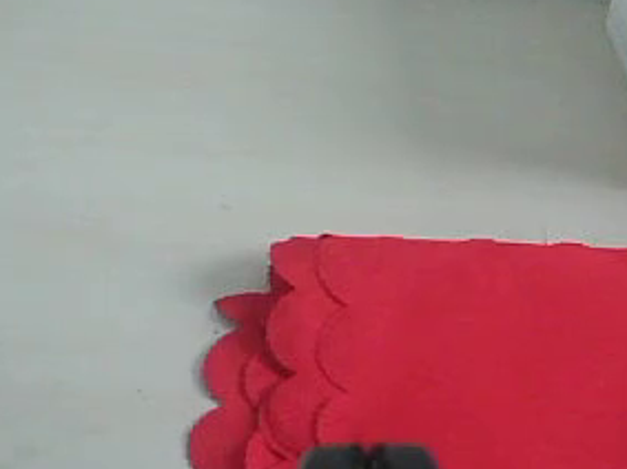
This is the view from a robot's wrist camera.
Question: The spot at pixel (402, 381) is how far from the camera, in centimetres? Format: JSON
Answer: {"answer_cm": 37.1}

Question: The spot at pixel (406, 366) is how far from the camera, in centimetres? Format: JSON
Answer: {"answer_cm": 37.7}

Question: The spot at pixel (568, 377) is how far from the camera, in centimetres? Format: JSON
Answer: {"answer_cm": 38.0}

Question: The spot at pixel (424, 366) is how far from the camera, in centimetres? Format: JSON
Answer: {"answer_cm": 37.8}

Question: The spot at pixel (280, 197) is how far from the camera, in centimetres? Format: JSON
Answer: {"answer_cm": 46.9}

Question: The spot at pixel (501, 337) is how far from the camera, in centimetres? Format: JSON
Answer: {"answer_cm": 39.3}

